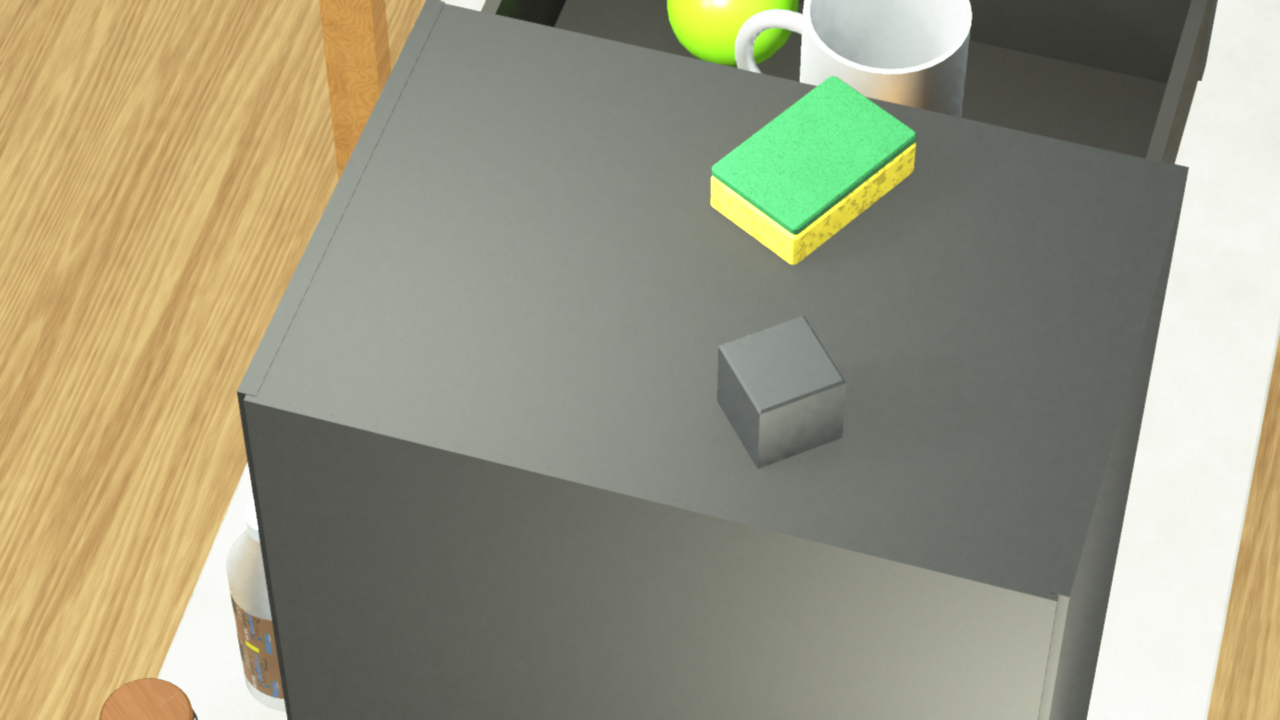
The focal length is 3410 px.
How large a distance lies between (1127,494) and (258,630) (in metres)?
0.552

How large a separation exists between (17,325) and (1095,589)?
201.6 centimetres

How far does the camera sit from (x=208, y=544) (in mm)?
3385

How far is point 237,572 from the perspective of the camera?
2.061 m

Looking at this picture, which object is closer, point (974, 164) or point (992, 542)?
point (992, 542)

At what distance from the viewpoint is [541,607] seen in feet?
5.392

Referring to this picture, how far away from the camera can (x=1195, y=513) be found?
2.246 m

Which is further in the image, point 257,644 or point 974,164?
point 257,644

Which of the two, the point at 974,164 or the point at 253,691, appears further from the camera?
the point at 253,691

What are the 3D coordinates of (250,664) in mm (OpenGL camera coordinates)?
(-242, -190, -2125)

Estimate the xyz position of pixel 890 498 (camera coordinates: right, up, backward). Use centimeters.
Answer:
(11.4, -6.3, -154.9)

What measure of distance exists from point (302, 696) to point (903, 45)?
1.579ft

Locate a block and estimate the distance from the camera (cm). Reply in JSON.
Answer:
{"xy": [781, 391], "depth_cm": 153.2}

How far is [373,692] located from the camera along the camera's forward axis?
1.753m

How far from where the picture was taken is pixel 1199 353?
2330 mm

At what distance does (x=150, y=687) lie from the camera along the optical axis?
2039mm

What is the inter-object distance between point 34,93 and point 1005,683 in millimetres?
2388

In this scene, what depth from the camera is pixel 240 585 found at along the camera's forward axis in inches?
81.14
